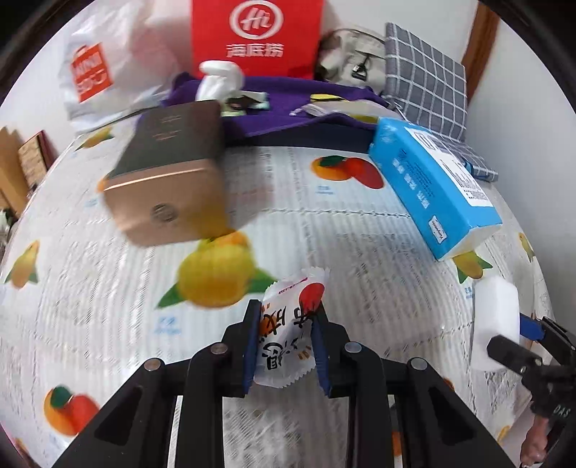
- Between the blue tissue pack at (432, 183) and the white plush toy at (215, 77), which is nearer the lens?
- the blue tissue pack
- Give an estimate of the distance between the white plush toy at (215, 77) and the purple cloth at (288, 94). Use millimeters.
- about 166 millimeters
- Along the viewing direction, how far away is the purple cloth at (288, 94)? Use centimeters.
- about 32.5 centimeters
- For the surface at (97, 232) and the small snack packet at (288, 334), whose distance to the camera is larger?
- the surface at (97, 232)
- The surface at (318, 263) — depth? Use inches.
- about 6.1 inches
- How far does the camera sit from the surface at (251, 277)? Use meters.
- about 0.145 meters
